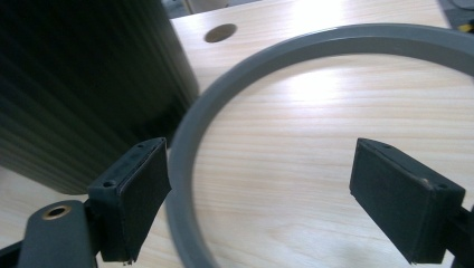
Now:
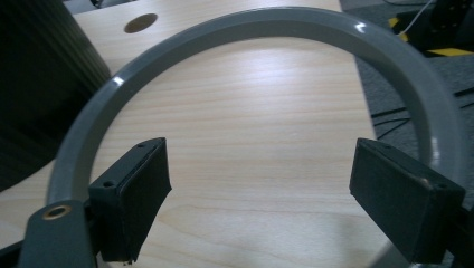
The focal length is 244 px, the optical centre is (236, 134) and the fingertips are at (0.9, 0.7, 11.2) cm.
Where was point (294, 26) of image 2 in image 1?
[397, 43]
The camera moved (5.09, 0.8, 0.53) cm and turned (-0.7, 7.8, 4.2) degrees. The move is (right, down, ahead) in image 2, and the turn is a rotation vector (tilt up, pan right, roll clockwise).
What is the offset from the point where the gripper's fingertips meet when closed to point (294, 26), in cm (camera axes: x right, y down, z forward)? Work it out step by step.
Match in image 1: (397, 43)
Lens distortion: small
Corrected for the turn = (397, 43) rotated by (0.7, -7.8, -4.2) degrees = (347, 37)
Parallax in x = 347 - 294 = 53 px
Pixels from centre = 347 - 236 = 111 px
Depth = (focal length * move right - pixels from centre * move ahead) / parallax = (244 * 5.09 - 111 * 0.53) / 53 = (1241.96 - 58.83) / 53 = 1183.13 / 53 = 22.3 cm
Right of the camera = (x - centre x) * depth / focal length = (294 - 236) * 22.3 / 244 = 5.3 cm
Down from the camera = (y - centre y) * depth / focal length = (26 - 134) * 22.3 / 244 = -9.9 cm
From the fingertips = (right, down, depth) - fingertips = (5.3, -9.9, 22.3) - (0.9, 0.7, 11.2) = (4.4, -10.6, 11.1) cm
Would the fingertips close on that exact spot? no
